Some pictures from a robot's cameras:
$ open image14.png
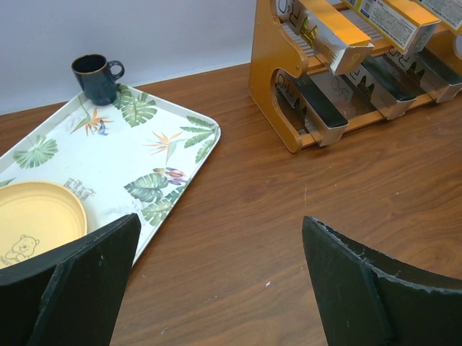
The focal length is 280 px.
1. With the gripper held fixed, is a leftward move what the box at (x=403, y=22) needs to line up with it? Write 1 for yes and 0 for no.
1
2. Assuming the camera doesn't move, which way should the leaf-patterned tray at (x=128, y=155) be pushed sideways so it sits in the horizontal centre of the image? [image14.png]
right
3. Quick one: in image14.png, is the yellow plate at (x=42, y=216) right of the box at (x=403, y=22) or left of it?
left
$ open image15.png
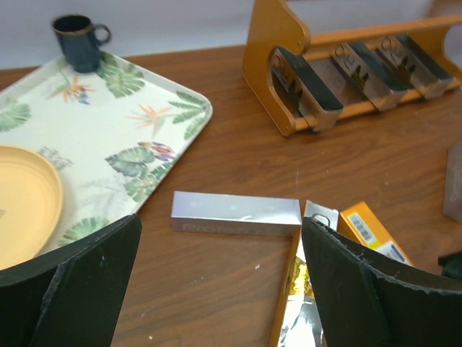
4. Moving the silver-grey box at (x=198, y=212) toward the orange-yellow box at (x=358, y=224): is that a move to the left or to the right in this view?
right
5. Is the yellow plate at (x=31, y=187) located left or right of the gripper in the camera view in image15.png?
left
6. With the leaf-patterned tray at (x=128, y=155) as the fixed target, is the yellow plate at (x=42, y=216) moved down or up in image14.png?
up
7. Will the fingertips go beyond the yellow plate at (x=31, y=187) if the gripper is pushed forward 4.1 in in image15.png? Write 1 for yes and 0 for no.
0
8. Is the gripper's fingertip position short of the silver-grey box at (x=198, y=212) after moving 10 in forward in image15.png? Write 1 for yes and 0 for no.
0
